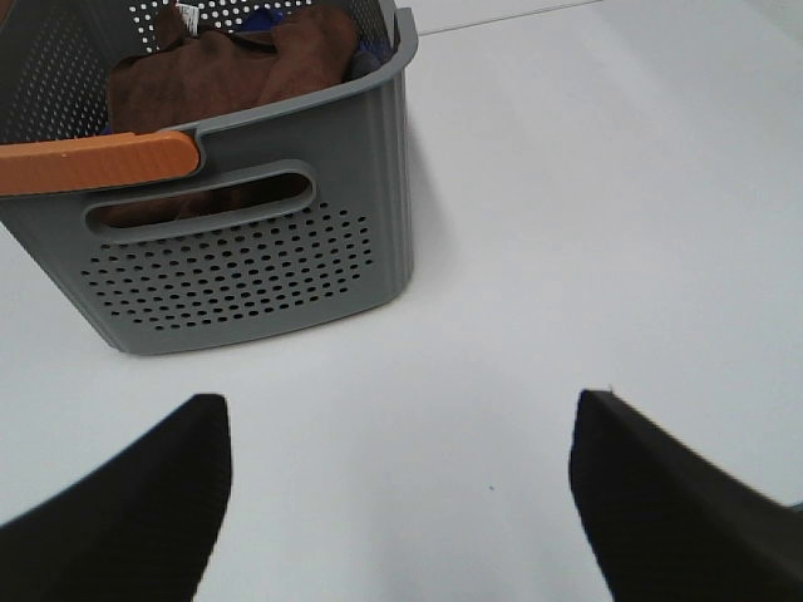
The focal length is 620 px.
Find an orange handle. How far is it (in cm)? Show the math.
Location: (101, 161)
Endpoints: (95, 137), (100, 187)
Span in the image = √((100 − 95)² + (187 − 137)²) = 50 px
Real span ≈ 2.5 cm
Distance = focal length × real span / span in the image = 620 × 2.5 / 50 = 31.0 cm
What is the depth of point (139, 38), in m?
0.600
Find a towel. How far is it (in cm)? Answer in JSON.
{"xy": [226, 75], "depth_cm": 46.0}
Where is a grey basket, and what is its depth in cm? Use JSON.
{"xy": [251, 264], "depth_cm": 37.8}
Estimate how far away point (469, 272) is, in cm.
47.5
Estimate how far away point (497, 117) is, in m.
0.599
